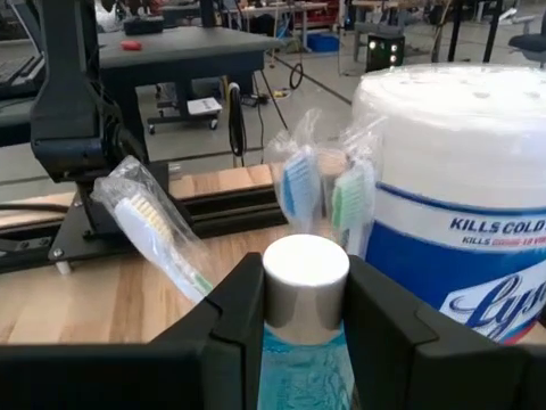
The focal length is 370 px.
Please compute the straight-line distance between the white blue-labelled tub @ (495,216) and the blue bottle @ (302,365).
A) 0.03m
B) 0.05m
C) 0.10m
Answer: C)
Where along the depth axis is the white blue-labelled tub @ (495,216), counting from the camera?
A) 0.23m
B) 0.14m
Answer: B)
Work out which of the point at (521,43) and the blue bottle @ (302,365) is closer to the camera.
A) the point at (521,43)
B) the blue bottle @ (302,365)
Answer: B)
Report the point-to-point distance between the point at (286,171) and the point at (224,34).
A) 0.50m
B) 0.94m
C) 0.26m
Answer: B)
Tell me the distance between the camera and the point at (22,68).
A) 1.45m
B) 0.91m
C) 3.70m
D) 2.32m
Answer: B)
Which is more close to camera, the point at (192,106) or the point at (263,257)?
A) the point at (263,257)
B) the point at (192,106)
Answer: A)
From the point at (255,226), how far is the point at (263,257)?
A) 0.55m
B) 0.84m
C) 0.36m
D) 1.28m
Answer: C)
